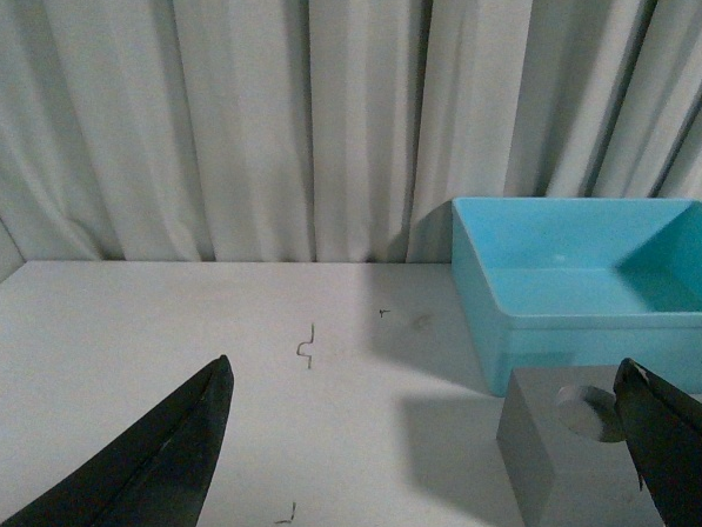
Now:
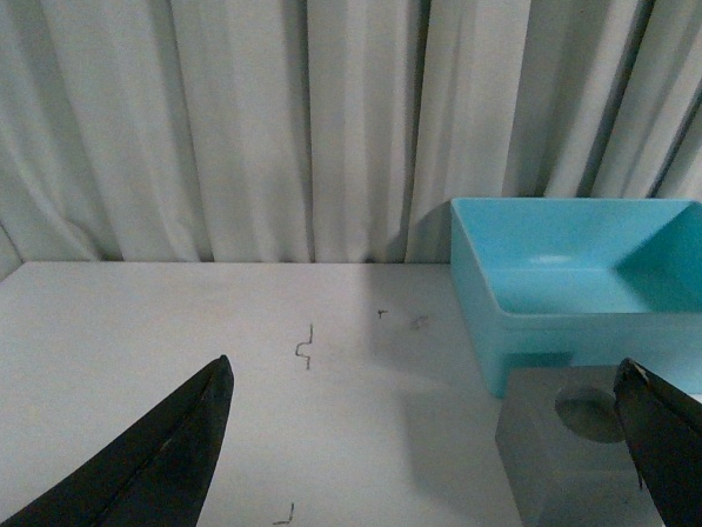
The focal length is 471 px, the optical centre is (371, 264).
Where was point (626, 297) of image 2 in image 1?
[627, 296]
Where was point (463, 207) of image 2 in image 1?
[465, 207]
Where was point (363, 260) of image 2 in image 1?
[365, 260]
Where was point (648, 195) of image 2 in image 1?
[650, 195]
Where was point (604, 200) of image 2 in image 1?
[606, 200]
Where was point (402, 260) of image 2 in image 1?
[404, 260]
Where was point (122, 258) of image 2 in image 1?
[124, 257]
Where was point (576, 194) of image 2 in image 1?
[578, 194]
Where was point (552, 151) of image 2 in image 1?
[553, 150]
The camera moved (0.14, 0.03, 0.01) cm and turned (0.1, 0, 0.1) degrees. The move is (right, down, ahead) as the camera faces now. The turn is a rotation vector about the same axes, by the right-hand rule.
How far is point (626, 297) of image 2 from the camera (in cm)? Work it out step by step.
In image 1: (627, 296)
Lens distortion: small
Corrected for the turn = (627, 296) rotated by (-0.1, 0, -0.1) degrees = (627, 296)
Shift in x = 627 - 626 = 1 px, too small to triangulate
Depth by eye ≈ 57.6 cm
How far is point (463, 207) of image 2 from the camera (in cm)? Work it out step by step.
In image 1: (465, 207)
Lens distortion: small
Corrected for the turn = (465, 207) rotated by (-0.1, 0, -0.1) degrees = (465, 208)
Shift in x = 465 - 463 = 2 px, too small to triangulate
Depth by eye ≈ 57.8 cm
